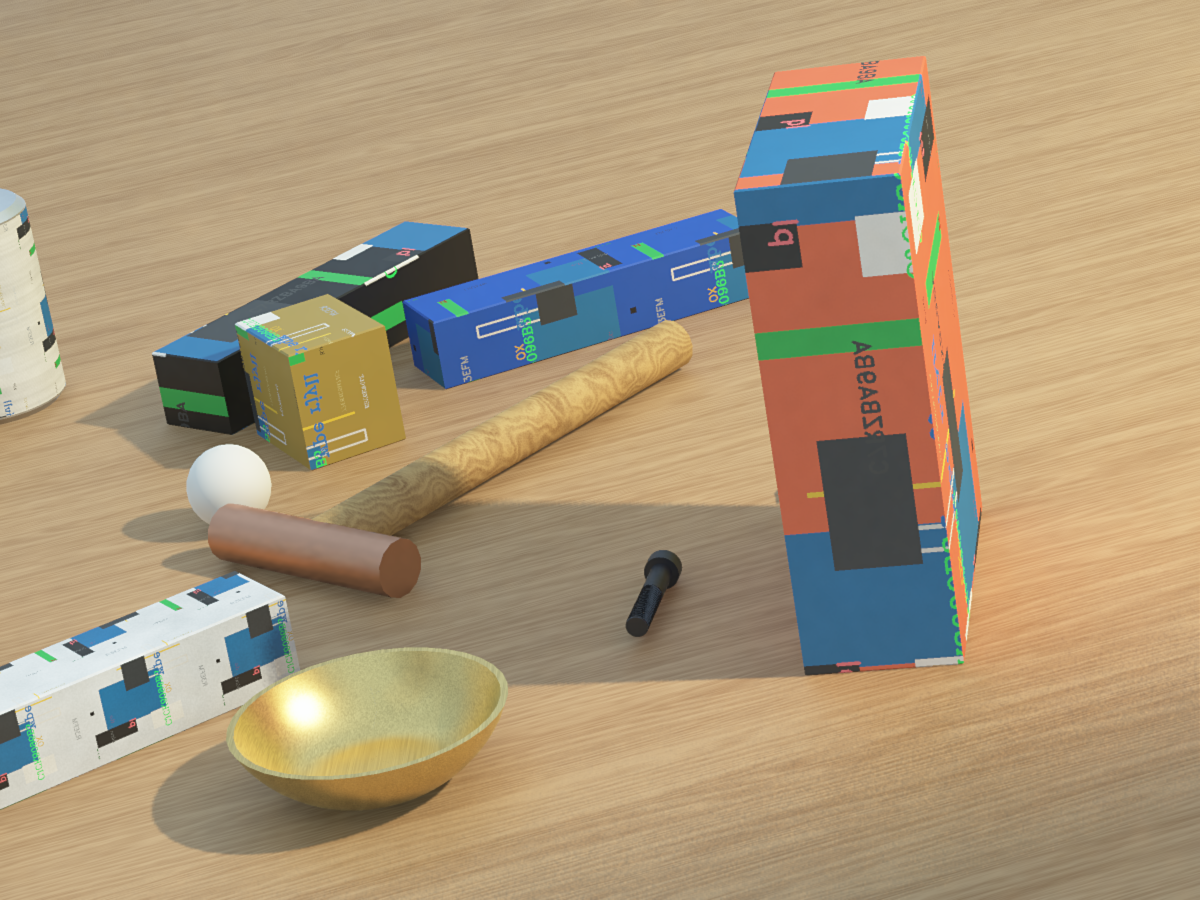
> Who's closer to the camera, the point at (x=908, y=1) or the bolt at (x=653, y=590)? Format: JSON
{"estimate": "bolt at (x=653, y=590)"}
> Does the box at (x=320, y=381) lie farther from the camera than the point at (x=544, y=242)? Format: JSON
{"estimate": false}
> Estimate the distance from the camera to the point at (x=319, y=261). Answer in m. Format: JSON
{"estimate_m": 2.05}
> I want to know how far the point at (x=593, y=309) is from the camera. Answer in m. Format: JSON
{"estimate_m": 1.84}
> Estimate the real-world distance between the box at (x=320, y=381) and the bolt at (x=653, y=590). Answer in m. Format: JSON
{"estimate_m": 0.28}
> Which is the more faraway one, the point at (x=59, y=588) or the point at (x=448, y=212)? Format: JSON
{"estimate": "point at (x=448, y=212)"}
> Find the depth of the point at (x=615, y=643). Answer in m. Format: JSON
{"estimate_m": 1.51}
